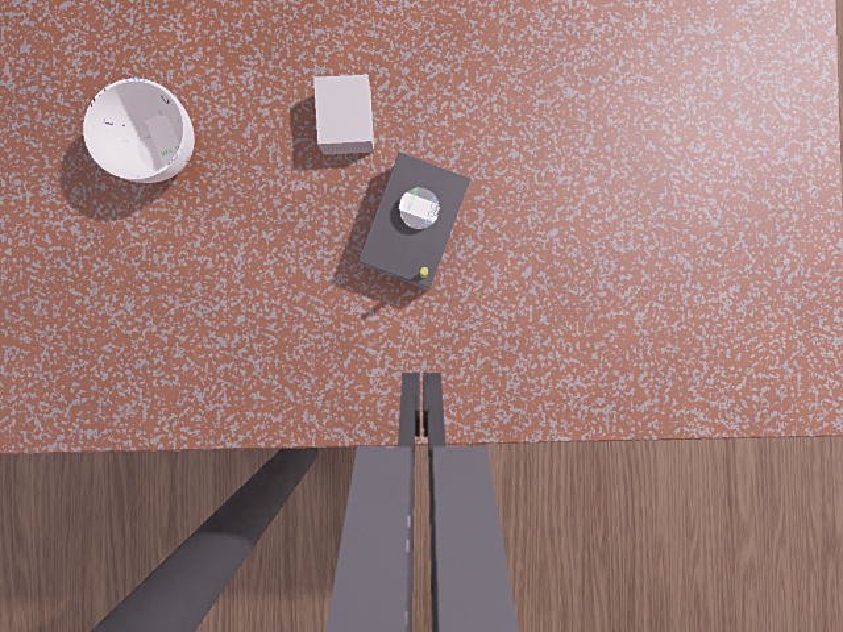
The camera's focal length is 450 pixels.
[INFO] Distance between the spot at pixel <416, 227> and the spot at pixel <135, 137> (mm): 274
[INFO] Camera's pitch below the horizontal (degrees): 88
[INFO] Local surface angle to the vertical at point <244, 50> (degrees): 90
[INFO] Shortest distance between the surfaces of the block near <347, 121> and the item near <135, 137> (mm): 106
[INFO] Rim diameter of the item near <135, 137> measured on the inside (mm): 80
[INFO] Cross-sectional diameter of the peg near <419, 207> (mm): 34
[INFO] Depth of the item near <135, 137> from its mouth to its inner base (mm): 40
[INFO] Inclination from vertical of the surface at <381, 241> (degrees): 90
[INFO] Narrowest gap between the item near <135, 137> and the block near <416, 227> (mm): 168
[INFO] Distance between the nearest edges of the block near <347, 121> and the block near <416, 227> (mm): 26
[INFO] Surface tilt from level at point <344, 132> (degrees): 0
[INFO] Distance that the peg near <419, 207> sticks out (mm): 9
